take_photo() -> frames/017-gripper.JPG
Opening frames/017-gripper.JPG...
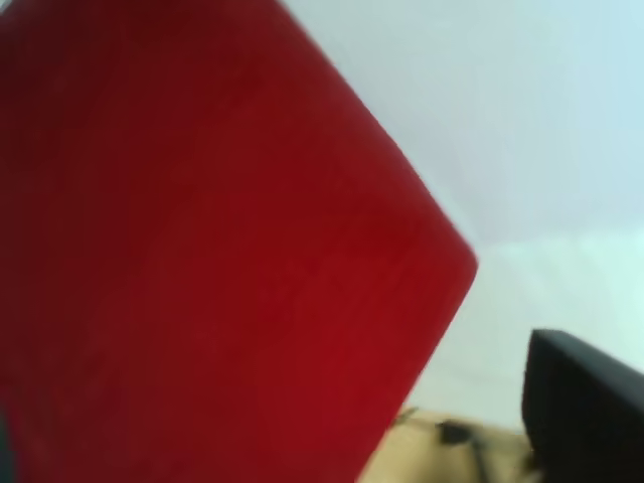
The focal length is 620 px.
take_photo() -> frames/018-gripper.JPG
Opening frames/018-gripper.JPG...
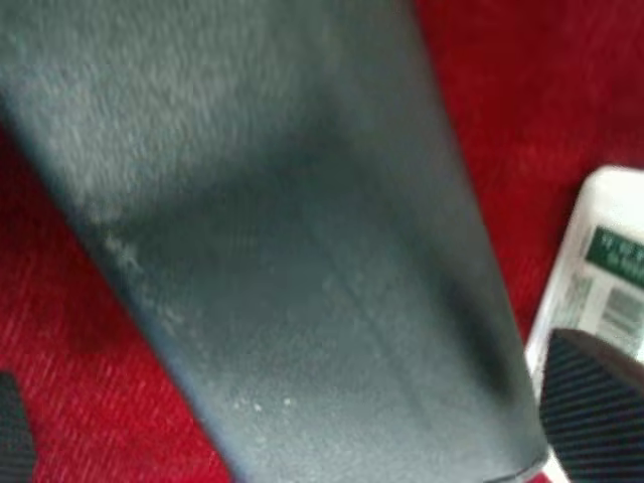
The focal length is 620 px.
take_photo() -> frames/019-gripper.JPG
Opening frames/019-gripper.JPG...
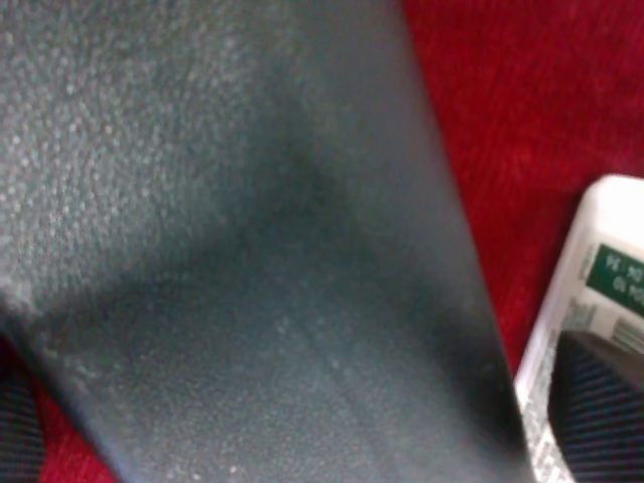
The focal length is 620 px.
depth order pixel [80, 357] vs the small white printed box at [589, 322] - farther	The small white printed box at [589, 322]
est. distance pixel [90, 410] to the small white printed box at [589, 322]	10 cm
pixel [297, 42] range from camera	8 cm
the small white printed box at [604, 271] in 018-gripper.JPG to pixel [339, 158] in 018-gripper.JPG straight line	8 cm
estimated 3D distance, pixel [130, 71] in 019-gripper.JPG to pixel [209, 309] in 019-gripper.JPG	3 cm
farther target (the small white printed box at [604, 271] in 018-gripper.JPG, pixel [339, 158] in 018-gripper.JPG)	The small white printed box at [604, 271] in 018-gripper.JPG
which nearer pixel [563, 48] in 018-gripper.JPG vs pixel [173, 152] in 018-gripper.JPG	Pixel [173, 152] in 018-gripper.JPG
